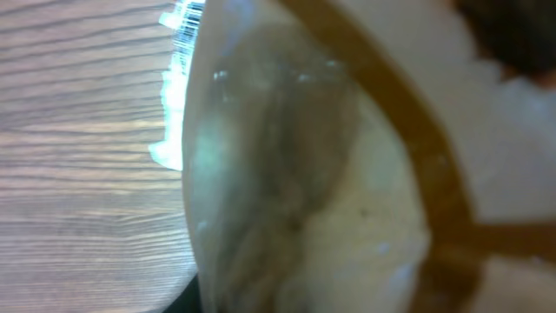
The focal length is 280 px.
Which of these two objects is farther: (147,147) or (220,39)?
(147,147)

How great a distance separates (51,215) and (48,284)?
6.8 cm

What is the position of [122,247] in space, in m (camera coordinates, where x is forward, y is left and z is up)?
(0.226, 0.124, -0.074)

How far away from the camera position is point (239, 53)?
18.4 centimetres

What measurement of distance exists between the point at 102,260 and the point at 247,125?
0.167 m

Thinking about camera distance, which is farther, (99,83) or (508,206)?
(508,206)

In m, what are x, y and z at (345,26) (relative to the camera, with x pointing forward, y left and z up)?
(0.180, -0.045, 0.083)

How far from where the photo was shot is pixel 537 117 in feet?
0.652

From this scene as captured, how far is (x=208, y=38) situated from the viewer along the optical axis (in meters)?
0.180

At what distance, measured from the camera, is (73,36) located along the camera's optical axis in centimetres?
17.9

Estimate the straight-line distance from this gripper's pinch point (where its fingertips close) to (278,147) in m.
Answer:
0.112

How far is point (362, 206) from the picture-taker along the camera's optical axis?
0.219 m

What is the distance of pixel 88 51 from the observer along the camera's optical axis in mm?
182

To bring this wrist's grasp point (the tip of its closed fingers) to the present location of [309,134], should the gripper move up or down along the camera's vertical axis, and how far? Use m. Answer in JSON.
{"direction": "up", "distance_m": 0.050}

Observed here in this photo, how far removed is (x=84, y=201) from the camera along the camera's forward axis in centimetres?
21.3

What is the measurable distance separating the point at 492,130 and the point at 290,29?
0.533 feet

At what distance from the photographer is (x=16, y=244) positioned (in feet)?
0.733

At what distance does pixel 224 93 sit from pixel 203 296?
0.484ft

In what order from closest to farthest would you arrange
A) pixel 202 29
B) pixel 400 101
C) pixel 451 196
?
pixel 202 29 < pixel 400 101 < pixel 451 196

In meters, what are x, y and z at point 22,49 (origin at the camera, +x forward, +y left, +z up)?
(0.181, 0.164, 0.068)

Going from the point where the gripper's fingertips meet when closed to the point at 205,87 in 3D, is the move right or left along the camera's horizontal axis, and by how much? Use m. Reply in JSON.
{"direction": "left", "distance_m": 0.047}

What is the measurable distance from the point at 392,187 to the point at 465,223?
0.230 feet

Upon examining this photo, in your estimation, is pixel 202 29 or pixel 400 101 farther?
pixel 400 101

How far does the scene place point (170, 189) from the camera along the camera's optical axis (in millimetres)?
212

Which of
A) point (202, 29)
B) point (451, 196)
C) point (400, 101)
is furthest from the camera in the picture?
point (451, 196)

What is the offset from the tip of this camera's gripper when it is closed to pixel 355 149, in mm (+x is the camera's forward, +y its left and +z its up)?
(115, -60, 39)

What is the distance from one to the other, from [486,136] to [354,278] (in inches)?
5.83
